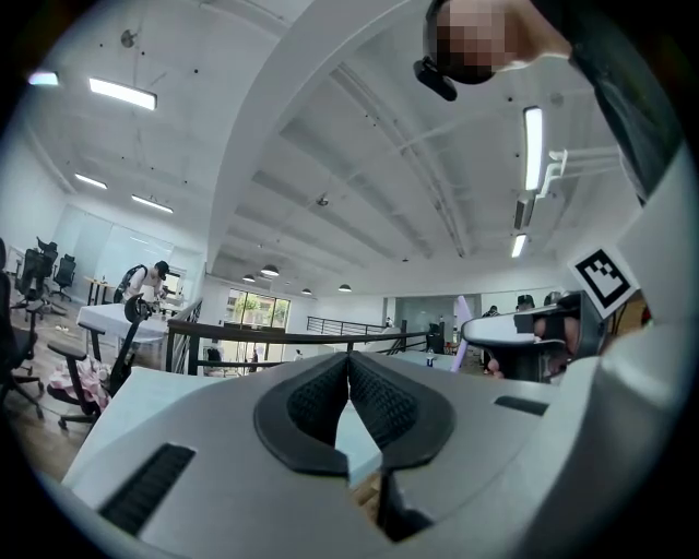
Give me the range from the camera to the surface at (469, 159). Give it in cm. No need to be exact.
178 cm.
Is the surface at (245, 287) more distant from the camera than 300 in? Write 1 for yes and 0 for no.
0
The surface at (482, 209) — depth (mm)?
2685 mm.
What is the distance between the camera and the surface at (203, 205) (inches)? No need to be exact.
134 in.
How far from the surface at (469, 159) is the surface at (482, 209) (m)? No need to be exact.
1.38 m.
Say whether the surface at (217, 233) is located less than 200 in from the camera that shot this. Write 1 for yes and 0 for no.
1
